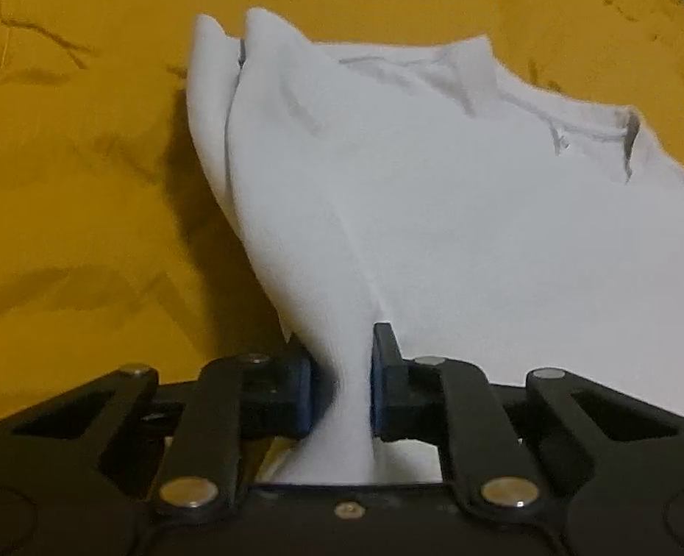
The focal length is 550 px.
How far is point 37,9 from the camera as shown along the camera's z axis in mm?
194

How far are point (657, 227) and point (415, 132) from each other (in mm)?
184

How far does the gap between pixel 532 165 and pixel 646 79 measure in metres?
0.321

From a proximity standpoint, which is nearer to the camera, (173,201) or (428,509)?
(428,509)

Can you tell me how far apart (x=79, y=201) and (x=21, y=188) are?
2.1 cm

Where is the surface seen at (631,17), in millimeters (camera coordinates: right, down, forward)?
(370, -320, 582)

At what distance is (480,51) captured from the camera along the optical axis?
0.311 metres

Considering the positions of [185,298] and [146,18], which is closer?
[185,298]

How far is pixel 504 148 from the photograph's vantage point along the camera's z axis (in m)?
0.272

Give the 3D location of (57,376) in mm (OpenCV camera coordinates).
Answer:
(-79, 30, 141)

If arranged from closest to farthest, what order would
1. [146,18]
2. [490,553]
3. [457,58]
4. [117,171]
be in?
[490,553], [117,171], [146,18], [457,58]

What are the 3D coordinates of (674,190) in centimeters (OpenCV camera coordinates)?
(26.1, -6.1, 37.9)

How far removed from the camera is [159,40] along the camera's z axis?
218mm

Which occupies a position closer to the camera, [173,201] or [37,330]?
[37,330]

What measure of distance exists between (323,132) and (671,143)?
0.370 meters

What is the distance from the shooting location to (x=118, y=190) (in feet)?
0.588

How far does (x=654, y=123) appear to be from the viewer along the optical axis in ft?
1.401

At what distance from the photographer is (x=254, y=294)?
0.605 feet

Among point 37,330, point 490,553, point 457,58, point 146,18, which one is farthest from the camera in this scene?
point 457,58

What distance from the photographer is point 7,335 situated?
140 millimetres

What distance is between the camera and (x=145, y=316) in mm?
163

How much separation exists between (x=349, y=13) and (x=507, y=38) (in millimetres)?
141
